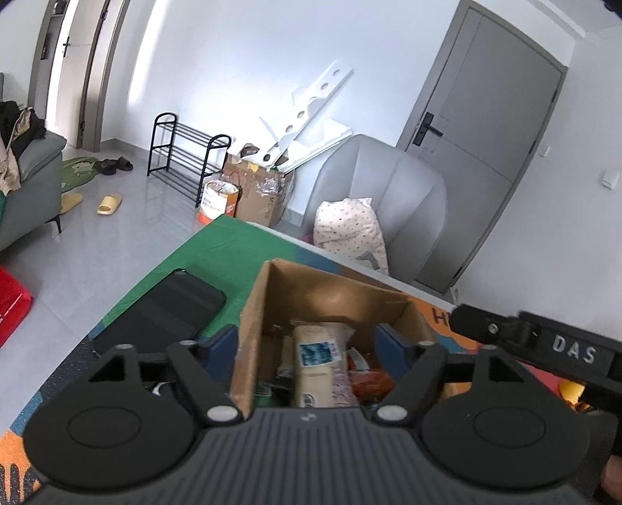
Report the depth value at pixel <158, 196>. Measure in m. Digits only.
1.763
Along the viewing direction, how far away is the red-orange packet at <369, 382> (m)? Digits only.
0.248
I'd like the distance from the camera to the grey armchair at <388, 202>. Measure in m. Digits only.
0.985
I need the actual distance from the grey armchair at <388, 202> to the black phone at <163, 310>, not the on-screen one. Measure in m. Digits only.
0.875
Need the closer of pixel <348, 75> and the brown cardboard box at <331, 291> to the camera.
brown cardboard box at <331, 291>
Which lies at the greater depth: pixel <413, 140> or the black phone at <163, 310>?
pixel <413, 140>
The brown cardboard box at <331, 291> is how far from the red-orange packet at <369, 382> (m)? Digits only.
0.094
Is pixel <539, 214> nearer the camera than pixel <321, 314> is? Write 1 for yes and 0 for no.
0
